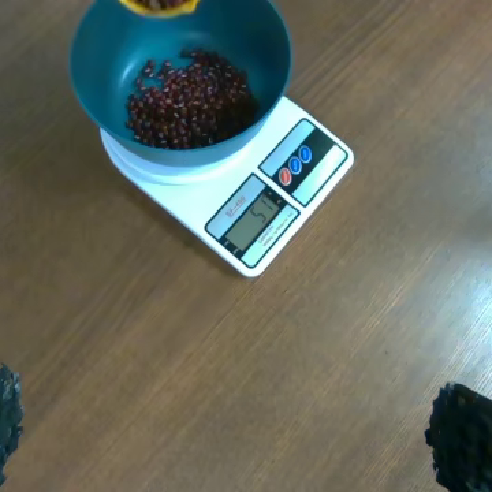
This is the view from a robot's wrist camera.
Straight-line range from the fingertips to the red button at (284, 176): 13 in.
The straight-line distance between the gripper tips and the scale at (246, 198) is 12 in.
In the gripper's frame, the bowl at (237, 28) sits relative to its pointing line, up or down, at 3 in up.
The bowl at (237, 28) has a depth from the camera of 15 in.
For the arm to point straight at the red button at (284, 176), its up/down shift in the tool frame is 2 in down.
